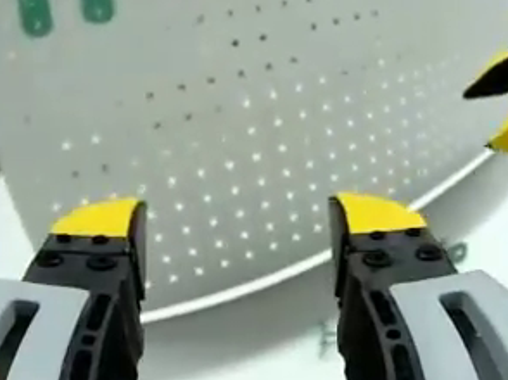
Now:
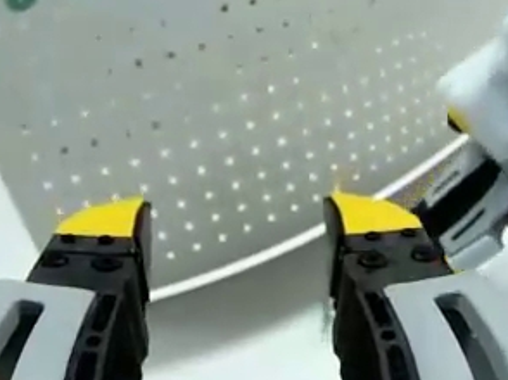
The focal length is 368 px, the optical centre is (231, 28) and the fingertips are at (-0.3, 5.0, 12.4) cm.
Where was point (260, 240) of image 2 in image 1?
[261, 267]
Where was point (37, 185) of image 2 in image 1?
[44, 202]
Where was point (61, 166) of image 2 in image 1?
[70, 188]
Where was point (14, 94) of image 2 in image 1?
[25, 114]
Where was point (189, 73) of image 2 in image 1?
[198, 105]
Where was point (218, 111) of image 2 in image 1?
[226, 142]
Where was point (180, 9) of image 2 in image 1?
[192, 42]
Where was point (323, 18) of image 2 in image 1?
[332, 51]
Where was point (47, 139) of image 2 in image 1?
[57, 160]
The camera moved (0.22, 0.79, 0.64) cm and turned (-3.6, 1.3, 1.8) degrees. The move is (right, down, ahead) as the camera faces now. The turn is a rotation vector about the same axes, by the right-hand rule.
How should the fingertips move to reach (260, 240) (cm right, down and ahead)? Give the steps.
Same point in image 1: (261, 267)
Lens distortion: too large to triangulate
Depth by eye: about 32.0 cm
Right of the camera: about 2.8 cm
Down from the camera: about 21.1 cm
From the fingertips = (right, down, depth) - fingertips = (2.8, 21.1, 32.0) - (-0.3, 5.0, 12.4) = (3.1, 16.1, 19.6) cm
Would closing now pinch that exact spot? no
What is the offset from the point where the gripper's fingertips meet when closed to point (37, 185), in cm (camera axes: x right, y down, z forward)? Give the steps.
Same point in image 1: (44, 202)
Lens distortion: too large to triangulate
Depth by eye: about 25.0 cm
Right of the camera: about -15.9 cm
Down from the camera: about 12.9 cm
From the fingertips = (right, down, depth) - fingertips = (-15.9, 12.9, 25.0) - (-0.3, 5.0, 12.4) = (-15.6, 7.9, 12.6) cm
Would closing now pinch that exact spot? no
